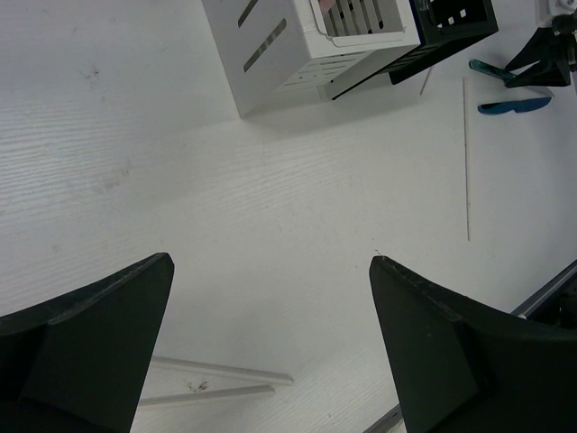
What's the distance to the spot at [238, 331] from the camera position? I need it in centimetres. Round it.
32
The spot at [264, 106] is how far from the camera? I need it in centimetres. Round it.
35
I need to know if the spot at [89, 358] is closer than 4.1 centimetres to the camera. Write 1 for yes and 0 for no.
0
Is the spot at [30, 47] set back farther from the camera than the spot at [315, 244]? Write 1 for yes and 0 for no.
0
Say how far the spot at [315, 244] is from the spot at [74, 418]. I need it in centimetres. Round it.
30
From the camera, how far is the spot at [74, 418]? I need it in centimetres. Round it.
8
